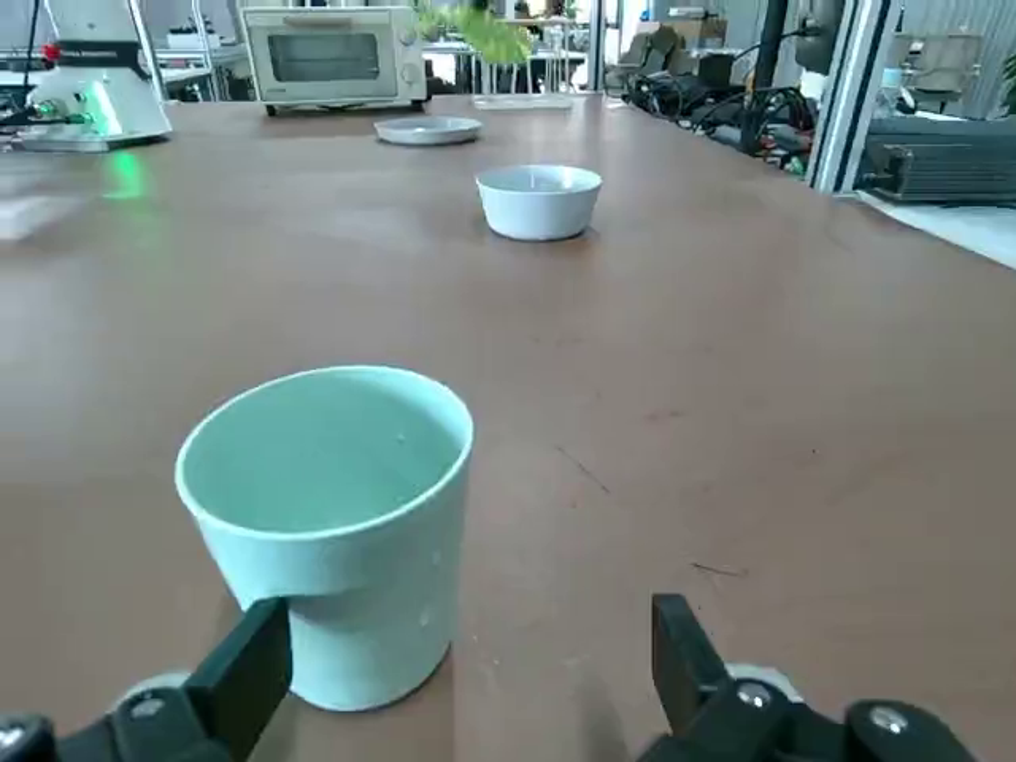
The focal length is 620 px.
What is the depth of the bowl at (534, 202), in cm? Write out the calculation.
True span ≈ 10.1 cm
Edge pixels: (483, 203), (594, 203)
Apparent span = 594 - 483 = 111 px
Depth = focal length · true span / apparent span = 620 · 10.1 / 111 = 56.4 cm
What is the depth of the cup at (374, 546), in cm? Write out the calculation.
True span ≈ 9.6 cm
Edge pixels: (282, 378), (438, 662)
Apparent span = √((438 - 282)² + (662 - 378)²) = 324 px
Depth = focal length · true span / apparent span = 620 · 9.6 / 324 = 18.4 cm
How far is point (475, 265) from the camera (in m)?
0.513
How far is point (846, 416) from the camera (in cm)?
31.9
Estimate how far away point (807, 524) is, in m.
0.251
